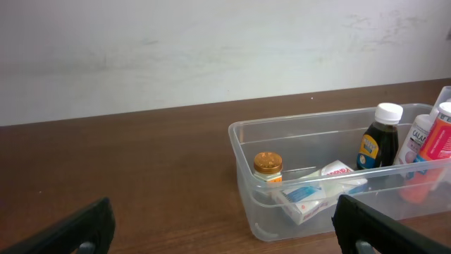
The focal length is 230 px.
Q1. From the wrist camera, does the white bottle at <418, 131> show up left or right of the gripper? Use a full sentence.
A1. Compared with the jaws, the white bottle at <418, 131> is off to the right.

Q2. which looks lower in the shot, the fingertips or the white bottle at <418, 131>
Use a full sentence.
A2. The fingertips are lower in the shot.

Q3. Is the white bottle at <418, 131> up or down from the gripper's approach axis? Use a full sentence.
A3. In the end effector's frame, pointing straight at the white bottle at <418, 131> requires the gripper to move down.

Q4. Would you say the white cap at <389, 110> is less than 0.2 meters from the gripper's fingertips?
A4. no

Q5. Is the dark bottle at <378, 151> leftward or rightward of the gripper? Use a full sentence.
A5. With respect to the fingers, the dark bottle at <378, 151> is located on the right.

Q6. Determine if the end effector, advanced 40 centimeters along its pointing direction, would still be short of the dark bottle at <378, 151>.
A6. no

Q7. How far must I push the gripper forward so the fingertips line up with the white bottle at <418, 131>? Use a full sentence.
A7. Only counting the approach direction, the white bottle at <418, 131> is forward of the fingertip plane by 21 centimeters.

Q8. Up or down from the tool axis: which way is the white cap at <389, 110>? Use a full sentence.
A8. In the gripper's own frame, pointing straight at the white cap at <389, 110> requires the gripper to move down.

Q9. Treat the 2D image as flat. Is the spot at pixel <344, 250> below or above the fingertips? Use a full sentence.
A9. The spot at pixel <344, 250> appears below the fingertips in the 2D image.

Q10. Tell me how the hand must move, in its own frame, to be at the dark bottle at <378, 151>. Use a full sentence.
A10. Using the gripper's own axes, the move from the fingertips to the dark bottle at <378, 151> is 22 centimeters to the right, 10 centimeters down and 21 centimeters forward.

